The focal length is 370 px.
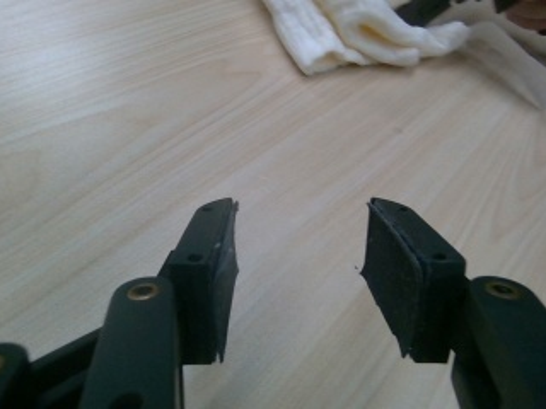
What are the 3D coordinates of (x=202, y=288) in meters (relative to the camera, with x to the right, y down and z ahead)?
(-0.014, 0.017, 0.074)

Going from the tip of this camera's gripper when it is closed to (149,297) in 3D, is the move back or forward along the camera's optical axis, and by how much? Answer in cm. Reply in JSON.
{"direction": "back", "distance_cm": 4.6}

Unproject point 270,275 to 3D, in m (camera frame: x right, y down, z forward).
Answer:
(-0.001, 0.031, 0.160)

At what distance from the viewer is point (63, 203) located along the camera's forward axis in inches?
6.17

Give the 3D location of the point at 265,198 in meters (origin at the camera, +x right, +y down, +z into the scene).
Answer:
(-0.004, -0.003, 0.182)

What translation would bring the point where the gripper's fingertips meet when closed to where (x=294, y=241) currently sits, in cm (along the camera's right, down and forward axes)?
(0.2, 0.9, 5.9)

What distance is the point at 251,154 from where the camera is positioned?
19.6 cm

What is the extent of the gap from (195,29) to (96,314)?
194mm

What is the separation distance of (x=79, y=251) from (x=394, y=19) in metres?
0.250

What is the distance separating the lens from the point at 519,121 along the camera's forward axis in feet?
0.887

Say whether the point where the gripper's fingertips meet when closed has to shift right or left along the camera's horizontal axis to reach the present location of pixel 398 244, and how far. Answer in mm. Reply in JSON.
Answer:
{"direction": "right", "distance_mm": 20}

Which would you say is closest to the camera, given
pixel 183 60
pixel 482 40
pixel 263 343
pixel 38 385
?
pixel 38 385

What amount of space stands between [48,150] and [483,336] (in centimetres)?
18.2

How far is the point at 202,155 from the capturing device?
7.40 inches

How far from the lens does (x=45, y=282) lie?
138 millimetres

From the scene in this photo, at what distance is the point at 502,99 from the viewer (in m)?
0.283

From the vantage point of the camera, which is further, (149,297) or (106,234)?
(106,234)

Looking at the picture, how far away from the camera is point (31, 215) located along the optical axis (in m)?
0.151

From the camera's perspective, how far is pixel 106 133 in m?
0.182

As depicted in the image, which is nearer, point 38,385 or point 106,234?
point 38,385

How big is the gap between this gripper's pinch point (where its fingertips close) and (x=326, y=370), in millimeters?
65

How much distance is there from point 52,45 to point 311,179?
167 mm

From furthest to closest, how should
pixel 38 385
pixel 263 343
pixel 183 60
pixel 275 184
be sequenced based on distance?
pixel 183 60, pixel 275 184, pixel 263 343, pixel 38 385

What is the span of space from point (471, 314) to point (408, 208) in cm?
3.4

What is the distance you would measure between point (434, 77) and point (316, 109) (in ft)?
0.372

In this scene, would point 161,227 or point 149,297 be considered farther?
point 161,227

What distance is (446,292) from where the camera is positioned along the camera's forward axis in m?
0.073
